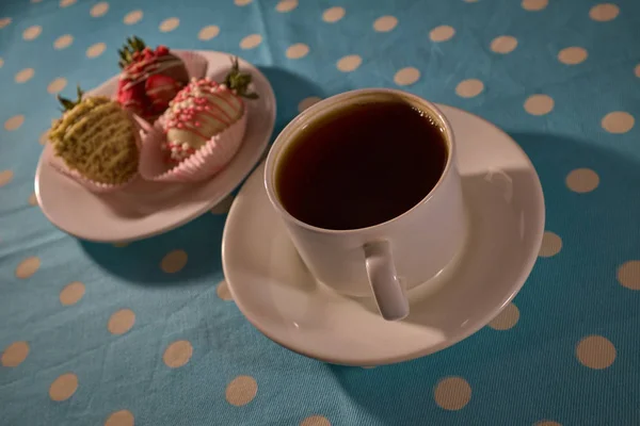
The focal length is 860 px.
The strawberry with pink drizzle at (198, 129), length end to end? approximately 7.1 centimeters
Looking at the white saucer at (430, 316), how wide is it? approximately 12.5 centimeters
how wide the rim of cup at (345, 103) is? approximately 7.6 centimeters
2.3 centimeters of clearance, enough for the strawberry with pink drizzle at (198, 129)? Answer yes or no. no
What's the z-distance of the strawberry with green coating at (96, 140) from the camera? approximately 43.4 centimeters
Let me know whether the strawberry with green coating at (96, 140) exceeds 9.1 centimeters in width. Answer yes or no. no
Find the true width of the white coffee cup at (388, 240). approximately 8.6 centimeters
